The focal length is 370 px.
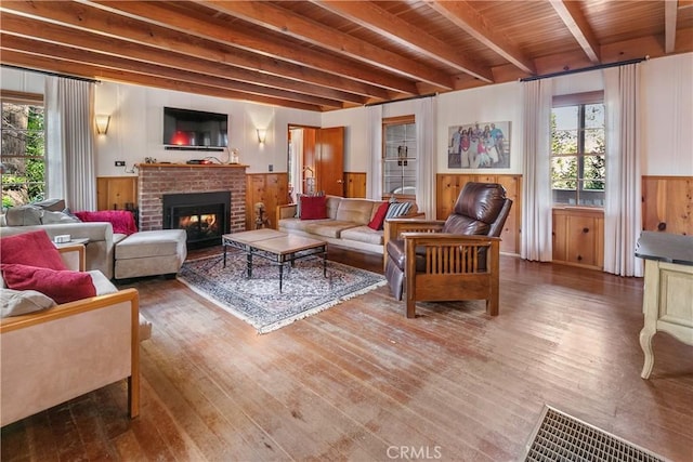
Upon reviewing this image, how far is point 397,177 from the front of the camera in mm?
6645

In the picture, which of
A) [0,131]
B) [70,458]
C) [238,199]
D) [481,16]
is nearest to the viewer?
[70,458]

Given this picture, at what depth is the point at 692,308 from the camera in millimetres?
1881

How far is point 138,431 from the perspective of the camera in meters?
1.71

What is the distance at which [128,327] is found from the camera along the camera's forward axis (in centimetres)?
177

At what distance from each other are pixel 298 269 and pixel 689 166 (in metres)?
4.39

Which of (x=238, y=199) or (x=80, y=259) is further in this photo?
(x=238, y=199)

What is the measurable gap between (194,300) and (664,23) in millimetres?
5250

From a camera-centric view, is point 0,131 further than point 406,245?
Yes

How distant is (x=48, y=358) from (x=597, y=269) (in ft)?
17.3

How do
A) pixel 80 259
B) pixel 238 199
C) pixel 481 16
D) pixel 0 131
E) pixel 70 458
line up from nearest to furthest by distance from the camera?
pixel 70 458 < pixel 80 259 < pixel 481 16 < pixel 0 131 < pixel 238 199

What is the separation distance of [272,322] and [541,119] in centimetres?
419

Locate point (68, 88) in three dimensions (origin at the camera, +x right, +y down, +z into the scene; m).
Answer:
(-3.52, -1.81, 4.67)

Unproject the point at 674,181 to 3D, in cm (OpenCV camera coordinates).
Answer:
(355, -54, 400)

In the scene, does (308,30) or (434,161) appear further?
(434,161)

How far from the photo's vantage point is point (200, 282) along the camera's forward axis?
3.94 metres

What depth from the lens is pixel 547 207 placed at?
4.80 meters

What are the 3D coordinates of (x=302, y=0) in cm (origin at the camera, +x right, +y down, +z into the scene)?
(-37, -193, 310)

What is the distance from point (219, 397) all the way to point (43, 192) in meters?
4.53

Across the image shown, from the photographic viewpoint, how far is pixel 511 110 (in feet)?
16.8

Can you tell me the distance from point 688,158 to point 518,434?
396 cm

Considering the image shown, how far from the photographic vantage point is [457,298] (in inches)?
122

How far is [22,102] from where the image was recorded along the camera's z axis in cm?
451
